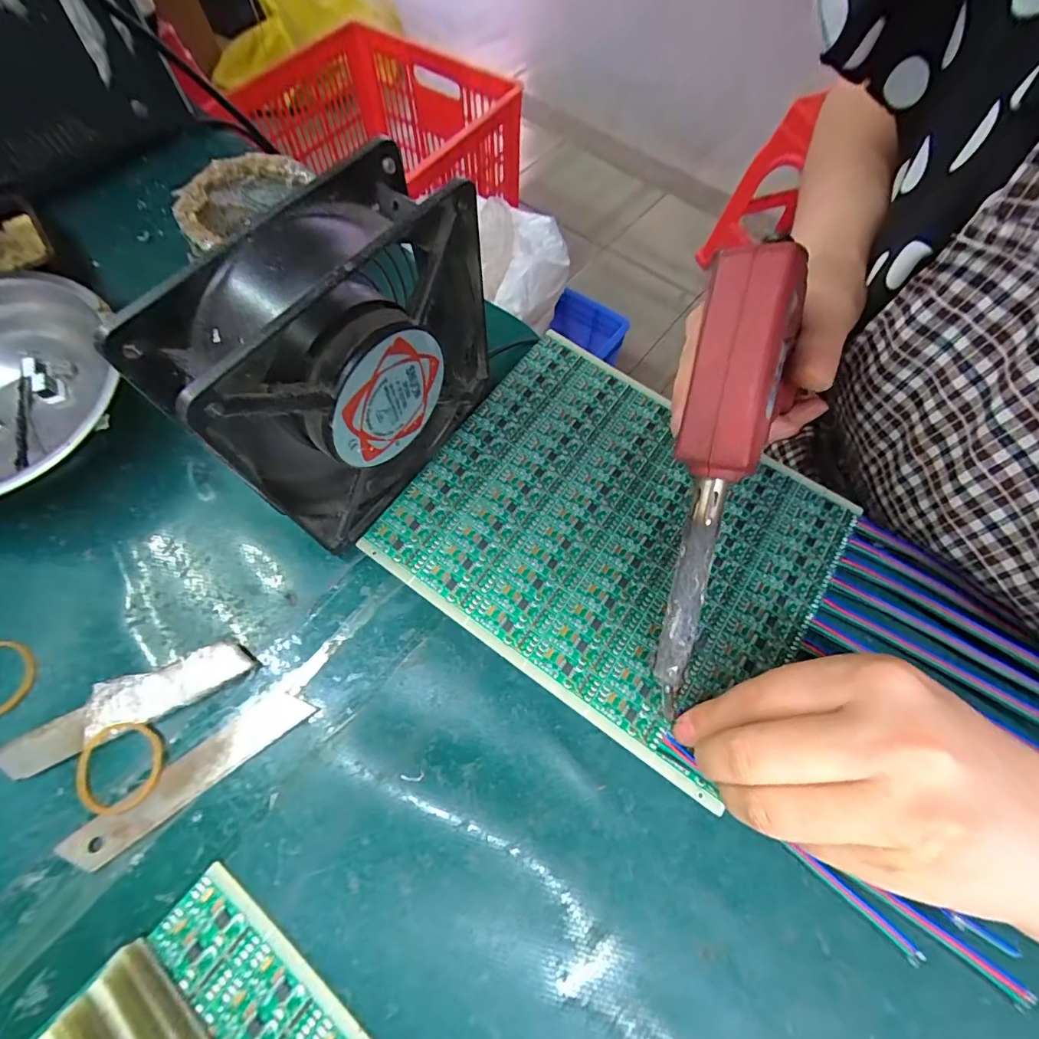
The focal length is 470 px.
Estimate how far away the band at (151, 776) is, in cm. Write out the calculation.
Opposite edges: (119, 723), (119, 814)
Real size ≈ 3.7 cm
Size in pixels = 814 − 723 = 91 px
Depth = focal length × real size ÷ size in pixels = 470 × 3.7 ÷ 91 = 19.1 cm
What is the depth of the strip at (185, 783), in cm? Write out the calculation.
Opposite edges: (67, 863), (297, 696)
Real size ≈ 11.4 cm
Size in pixels = √((297 − 67)² + (863 − 696)²) = 284 px
Depth = focal length × real size ÷ size in pixels = 470 × 11.4 ÷ 284 = 18.9 cm
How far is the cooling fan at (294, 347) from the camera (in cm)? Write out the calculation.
Opposite edges: (467, 179), (223, 460)
Real size ≈ 15.3 cm
Size in pixels = √((467 − 223)² + (460 − 179)²) = 372 px
Depth = focal length × real size ÷ size in pixels = 470 × 15.3 ÷ 372 = 19.3 cm
